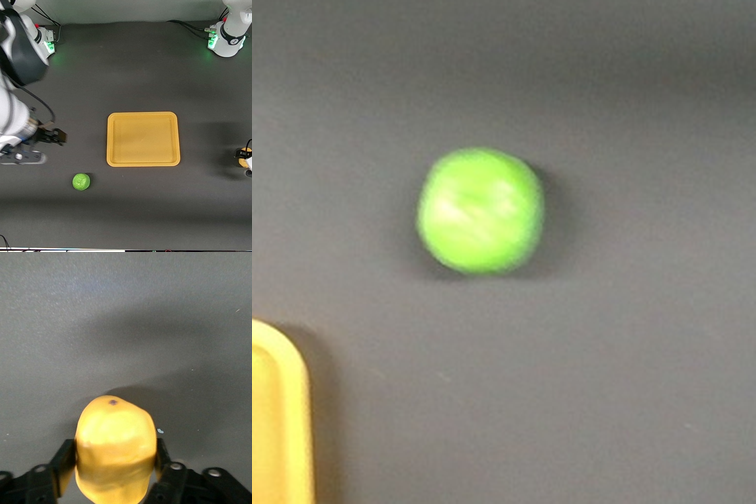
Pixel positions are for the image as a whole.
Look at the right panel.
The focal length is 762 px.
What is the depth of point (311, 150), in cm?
47.6
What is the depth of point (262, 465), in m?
0.507
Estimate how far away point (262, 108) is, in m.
0.473
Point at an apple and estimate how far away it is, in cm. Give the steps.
Position in the image: (480, 208)
Edges: (419, 196), (542, 227)
Apparent size = sqrt((542 - 419)^2 + (227 - 196)^2) = 127 px
True size: about 7.3 cm
Depth = focal length * true size / apparent size = 762 * 7.3 / 127 = 43.8 cm
